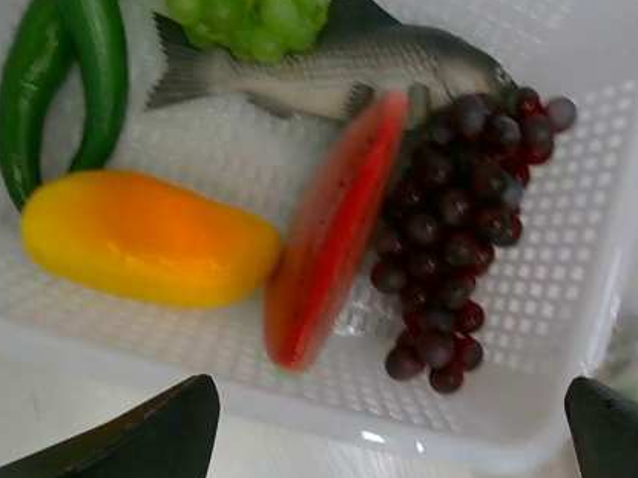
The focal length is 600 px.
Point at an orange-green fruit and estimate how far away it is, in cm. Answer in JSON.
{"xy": [120, 232], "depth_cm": 27.3}
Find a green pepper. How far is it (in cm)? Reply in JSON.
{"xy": [39, 63], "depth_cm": 29.1}
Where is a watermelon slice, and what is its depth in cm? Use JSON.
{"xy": [335, 219], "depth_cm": 29.5}
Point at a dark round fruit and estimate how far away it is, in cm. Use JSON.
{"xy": [404, 365], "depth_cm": 32.0}
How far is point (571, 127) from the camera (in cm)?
33.6
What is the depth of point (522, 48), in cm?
34.6
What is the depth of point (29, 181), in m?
0.296
